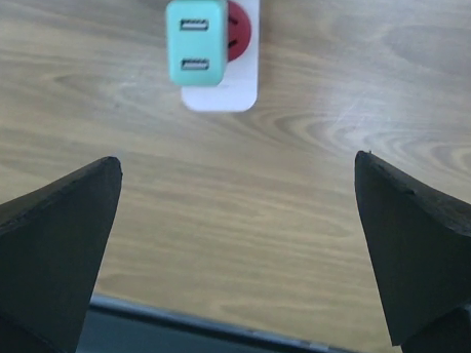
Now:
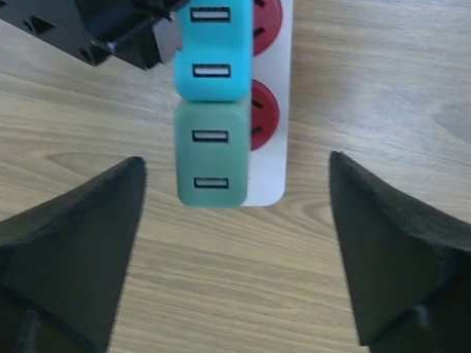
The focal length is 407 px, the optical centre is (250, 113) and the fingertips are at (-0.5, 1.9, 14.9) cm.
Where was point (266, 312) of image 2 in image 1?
[244, 220]
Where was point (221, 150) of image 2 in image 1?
[203, 37]
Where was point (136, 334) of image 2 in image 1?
[130, 244]
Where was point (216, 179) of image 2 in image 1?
[198, 61]
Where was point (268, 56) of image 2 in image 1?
out of view
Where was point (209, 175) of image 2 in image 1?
[194, 58]
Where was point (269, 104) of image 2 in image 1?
[242, 21]
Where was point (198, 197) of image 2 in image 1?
[185, 78]
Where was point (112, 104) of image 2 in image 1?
[112, 30]
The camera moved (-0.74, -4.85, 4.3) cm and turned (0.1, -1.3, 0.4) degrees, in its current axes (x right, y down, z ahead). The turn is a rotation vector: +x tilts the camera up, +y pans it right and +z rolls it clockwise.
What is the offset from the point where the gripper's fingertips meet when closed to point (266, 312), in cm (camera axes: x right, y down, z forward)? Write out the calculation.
Same point in image 1: (244, 220)
Lens distortion: small
With the camera's turn undone = (244, 220) rotated by (-0.1, 1.3, -0.4) degrees = (254, 221)
Parallax in y = 221 - 312 = -91 px
Pixels from centre = 221 - 113 = 108 px
Depth = (focal length * move down - pixels from centre * move ahead) / parallax = (407 * (-4.85) - 108 * 4.3) / (-91) = (-1973.95 - 464.4) / (-91) = -2438.35 / (-91) = 26.8 cm
Right of the camera ~ 1.1 cm
Down from the camera ~ 13.2 cm
Offset = (right, down, depth) - fingertips = (1.1, 13.2, 26.8) - (-0.5, 1.9, 14.9) = (1.6, 11.3, 11.9) cm
Between the fingers? no
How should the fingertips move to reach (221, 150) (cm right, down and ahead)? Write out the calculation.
Same point in image 1: (203, 37)
Lens distortion: small
With the camera's turn undone = (203, 37) rotated by (-0.1, 1.3, -0.4) degrees = (212, 38)
Parallax in y = 38 - 150 = -112 px
Pixels from centre = 38 - 113 = -75 px
Depth = (focal length * move down - pixels from centre * move ahead) / parallax = (407 * (-4.85) - (-75) * 4.3) / (-112) = (-1973.95 - (-322.5)) / (-112) = -1651.45 / (-112) = 14.7 cm
Right of the camera = (x - centre x) * depth / focal length = (221 - 250) * 14.7 / 407 = -1.0 cm
Down from the camera = (y - centre y) * depth / focal length = (150 - 113) * 14.7 / 407 = 1.3 cm
Offset = (right, down, depth) - fingertips = (-1.0, 1.3, 14.7) - (-0.5, 1.9, 14.9) = (-0.5, -0.6, -0.2) cm
Between the fingers? yes
